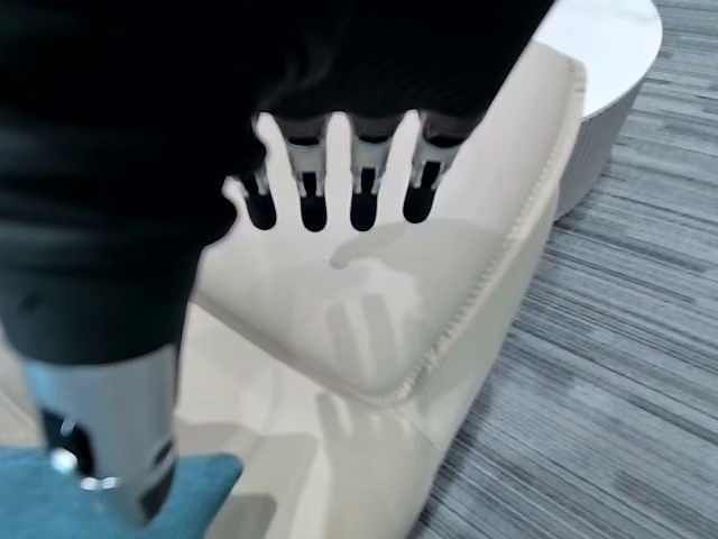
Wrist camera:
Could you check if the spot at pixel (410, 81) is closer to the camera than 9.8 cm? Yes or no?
yes
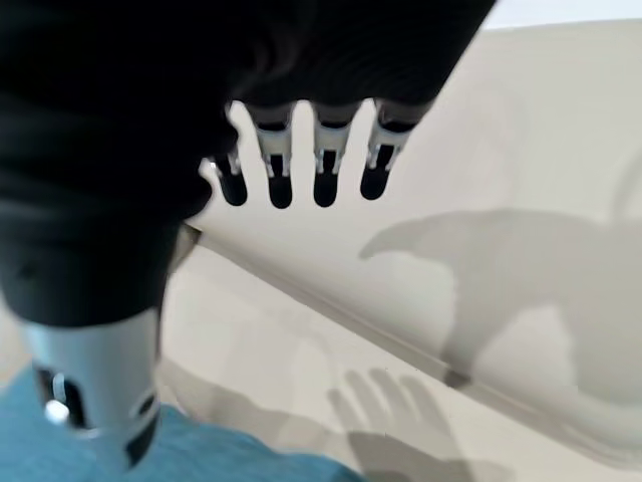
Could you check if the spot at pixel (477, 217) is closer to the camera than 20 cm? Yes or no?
no
